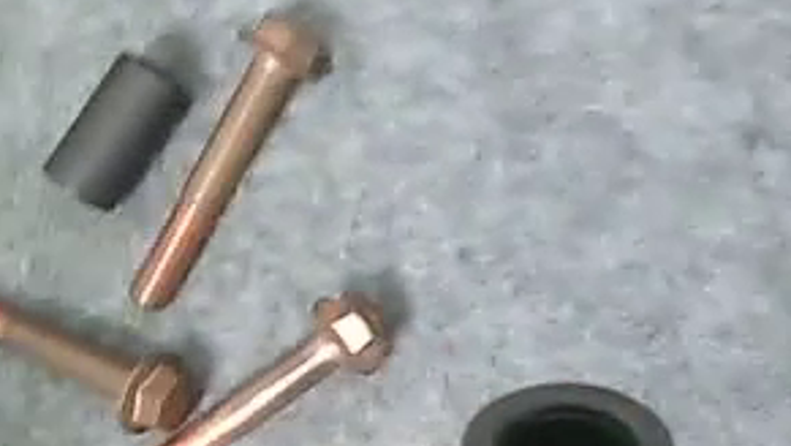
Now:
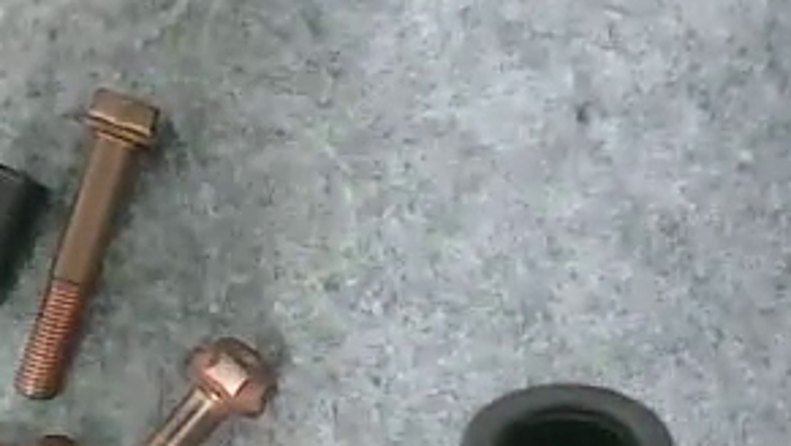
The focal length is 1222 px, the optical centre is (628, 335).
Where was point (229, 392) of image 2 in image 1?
[351, 349]
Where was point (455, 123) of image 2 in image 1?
[620, 121]
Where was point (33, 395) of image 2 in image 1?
[145, 305]
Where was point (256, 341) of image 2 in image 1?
[379, 298]
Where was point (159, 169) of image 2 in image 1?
[309, 102]
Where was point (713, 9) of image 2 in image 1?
out of view
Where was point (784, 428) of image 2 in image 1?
out of view
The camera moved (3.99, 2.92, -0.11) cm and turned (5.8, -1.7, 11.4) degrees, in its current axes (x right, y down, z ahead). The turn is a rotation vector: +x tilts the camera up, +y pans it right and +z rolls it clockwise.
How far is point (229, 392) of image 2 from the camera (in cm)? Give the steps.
Same point in image 1: (351, 349)
Lens distortion: small
Without the rotation = (351, 349) rotated by (-5.8, 1.7, -11.4) degrees = (407, 523)
Shift in x = 407 − 229 = 178 px
Pixels from centre = 407 − 628 = -221 px
Depth = (focal length × move right − pixels from centre × move ahead) ÷ shift = (1222 × 3.99 − (-221) × (-0.11)) ÷ 178 = (4875.78 − 24.31) ÷ 178 = 4851.47 ÷ 178 = 27.3 cm
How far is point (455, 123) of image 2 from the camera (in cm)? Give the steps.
Same point in image 1: (620, 121)
Lens distortion: small
Without the rotation = (620, 121) rotated by (-5.8, 1.7, -11.4) degrees = (626, 248)
Shift in x = 626 − 455 = 171 px
Pixels from centre = 626 − 628 = -2 px
Depth = (focal length × move right − pixels from centre × move ahead) ÷ shift = (1222 × 3.99 − (-2) × (-0.11)) ÷ 171 = (4875.78 − 0.22) ÷ 171 = 4875.56 ÷ 171 = 28.5 cm
